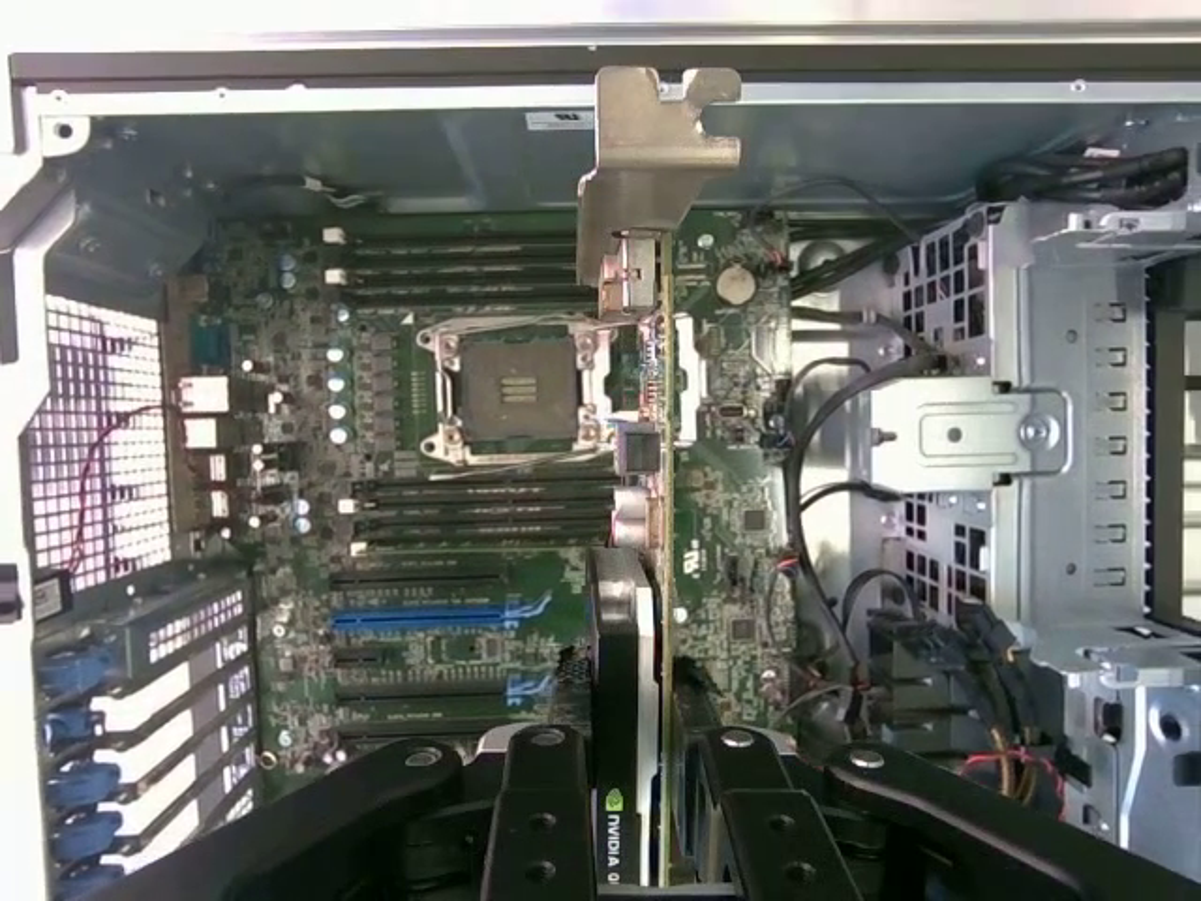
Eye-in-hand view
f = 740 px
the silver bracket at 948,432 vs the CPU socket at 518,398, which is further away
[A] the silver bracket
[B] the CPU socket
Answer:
B
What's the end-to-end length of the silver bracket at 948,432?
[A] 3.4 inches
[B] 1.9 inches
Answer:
A
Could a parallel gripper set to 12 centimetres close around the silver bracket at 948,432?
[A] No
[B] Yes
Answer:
B
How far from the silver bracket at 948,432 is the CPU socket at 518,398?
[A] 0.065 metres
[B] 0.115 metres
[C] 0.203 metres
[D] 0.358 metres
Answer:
C
